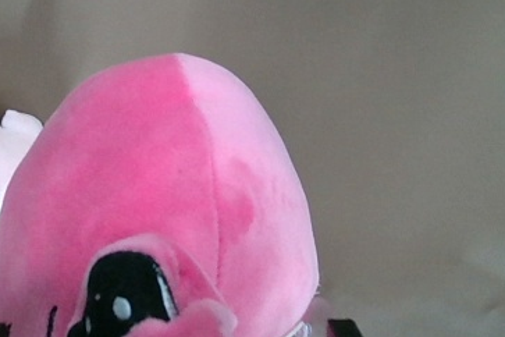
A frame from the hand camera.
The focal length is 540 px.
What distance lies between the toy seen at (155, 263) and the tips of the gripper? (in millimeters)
roughly 37 mm
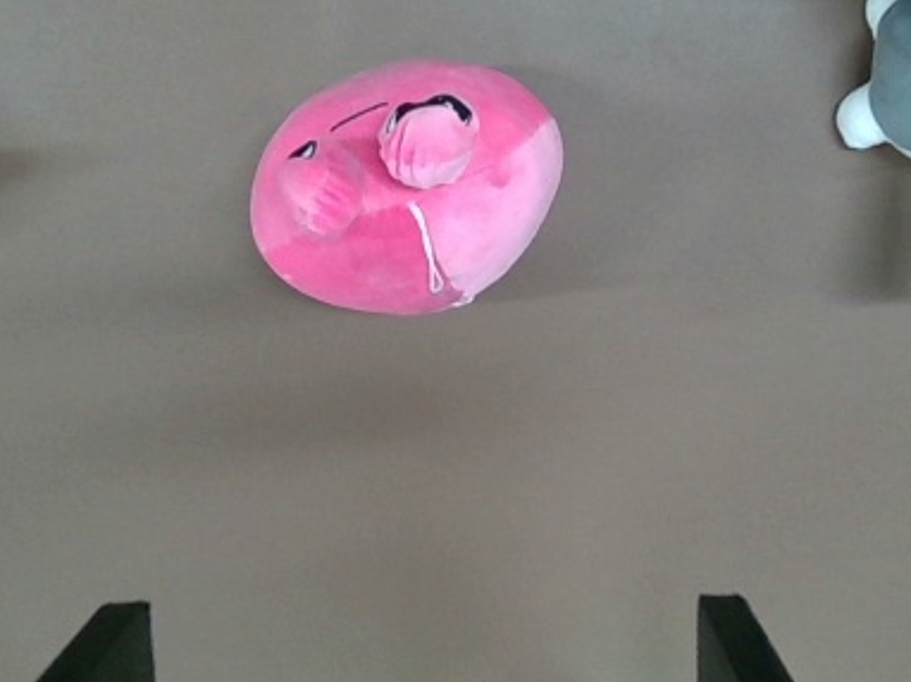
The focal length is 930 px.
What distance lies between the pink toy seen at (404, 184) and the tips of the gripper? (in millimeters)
roughly 333 mm
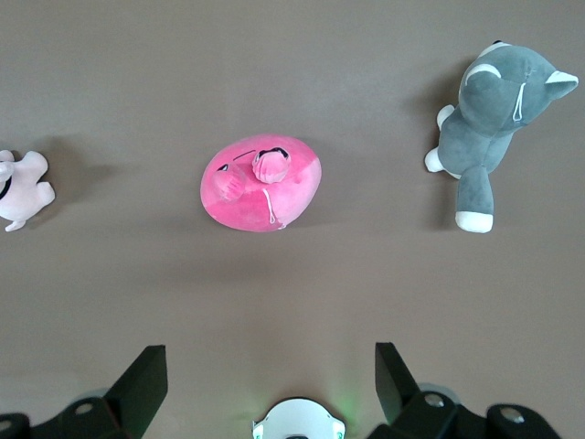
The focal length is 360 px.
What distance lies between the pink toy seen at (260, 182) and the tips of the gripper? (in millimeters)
roughly 333 mm
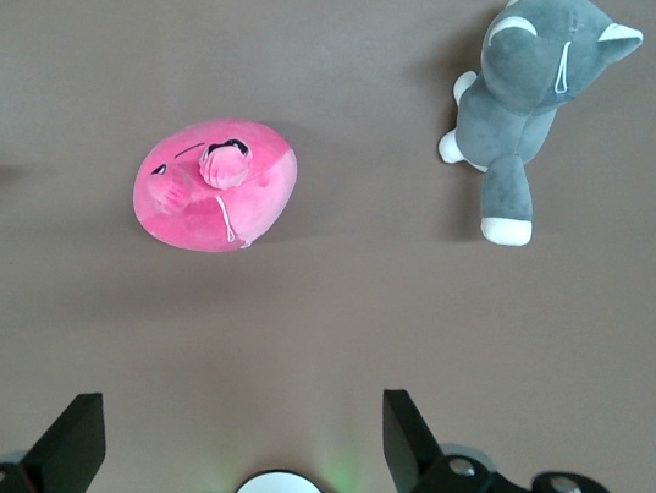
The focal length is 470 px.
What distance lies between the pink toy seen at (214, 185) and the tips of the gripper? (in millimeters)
roughly 296 mm
